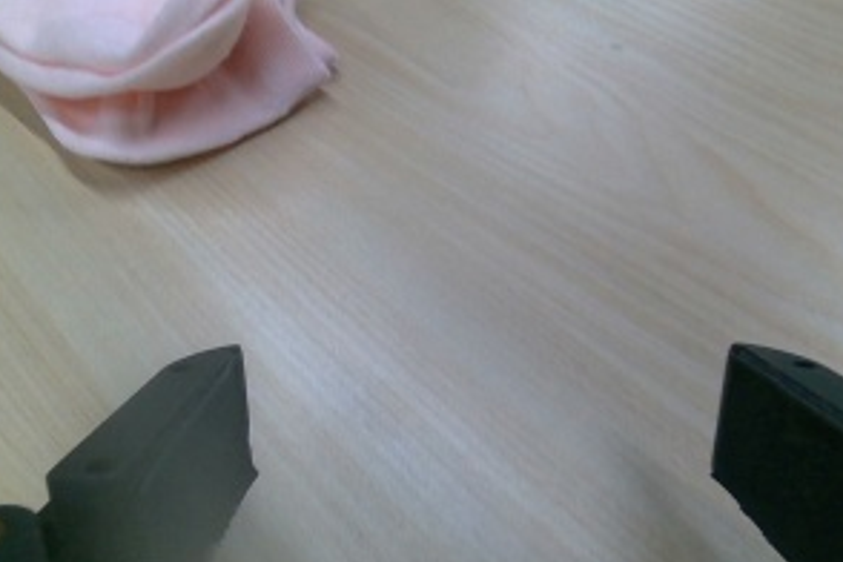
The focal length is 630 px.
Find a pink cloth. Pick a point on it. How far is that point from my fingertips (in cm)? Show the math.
Where the fingertips would meet: at (475, 377), depth ≈ 11.2 cm
Pink cloth: at (156, 75), depth ≈ 14.7 cm
Forward = object depth − fingertip depth = 14.7 − 11.2 = 3.5 cm
Right of the fingertips ≈ -7.3 cm
Down from the fingertips ≈ -7.0 cm
Straight-line distance = √(forward² + right² + down²) = √(3.5² + (-7.3)² + (-7.0)²) = 10.7 cm
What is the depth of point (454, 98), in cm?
17.8
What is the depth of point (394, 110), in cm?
17.6
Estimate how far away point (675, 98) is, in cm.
17.7
